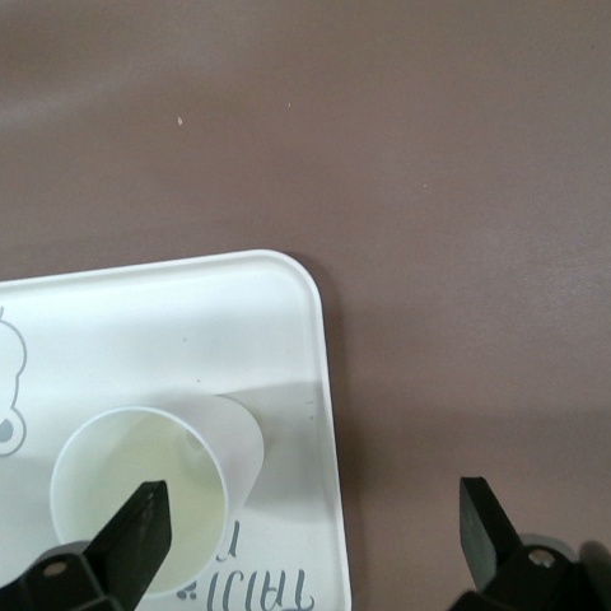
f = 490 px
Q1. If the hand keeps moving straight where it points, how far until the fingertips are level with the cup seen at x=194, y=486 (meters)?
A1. 0.110 meters

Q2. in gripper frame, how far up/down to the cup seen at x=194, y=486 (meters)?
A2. Down: 0.055 meters

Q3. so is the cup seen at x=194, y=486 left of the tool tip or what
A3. Yep

